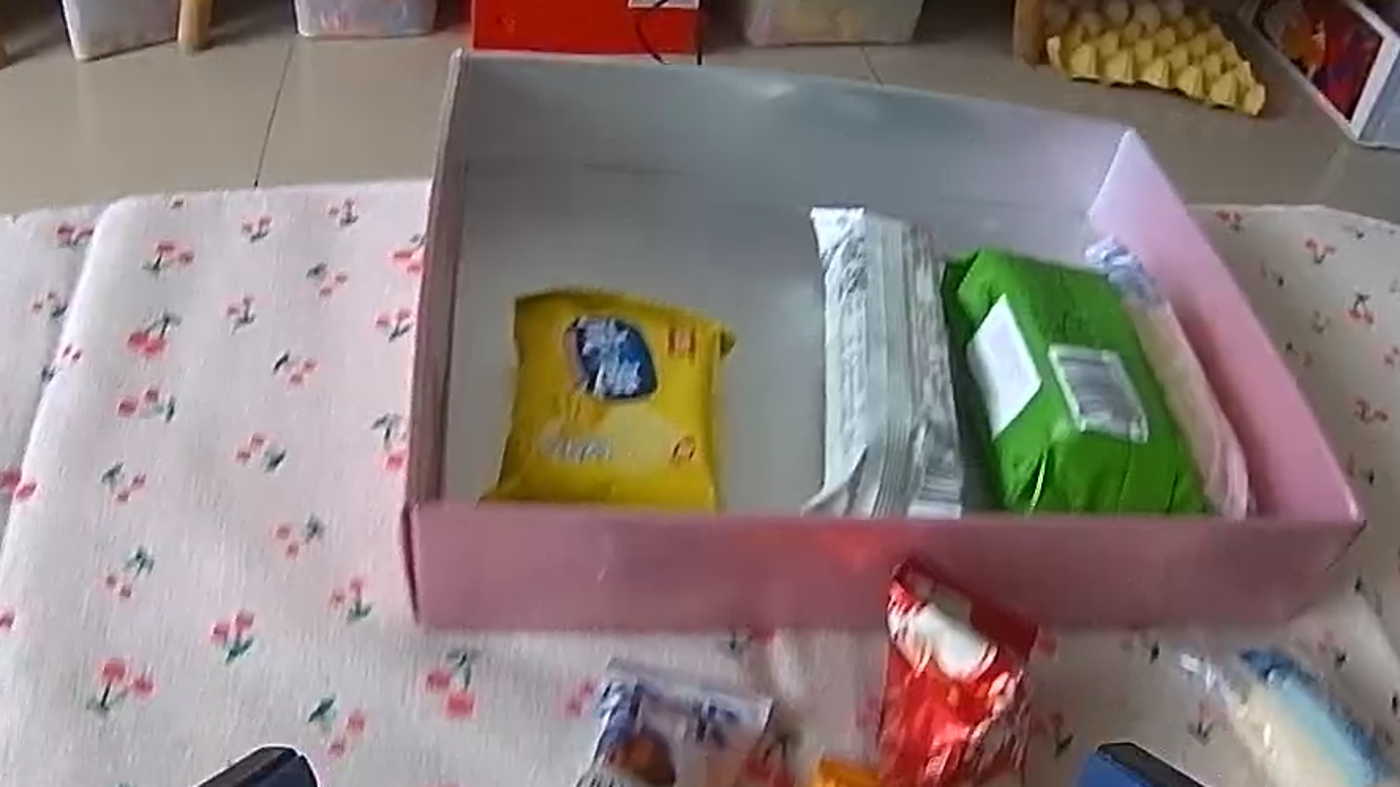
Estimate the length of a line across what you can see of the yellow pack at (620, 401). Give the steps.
Real span ≈ 5.1 cm
Edge pixels: (515, 392), (715, 410)
Span in pixels = √((715 - 515)² + (410 - 392)²) = 201 px
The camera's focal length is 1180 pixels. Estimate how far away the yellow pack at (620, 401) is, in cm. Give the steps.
Depth = focal length · real span / span in pixels = 1180 · 5.1 / 201 = 29.9 cm
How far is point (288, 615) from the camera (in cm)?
27.1
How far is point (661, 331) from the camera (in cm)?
31.9
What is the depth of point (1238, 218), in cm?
46.0
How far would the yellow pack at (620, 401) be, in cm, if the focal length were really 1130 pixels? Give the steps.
Depth = focal length · real span / span in pixels = 1130 · 5.1 / 201 = 28.7 cm
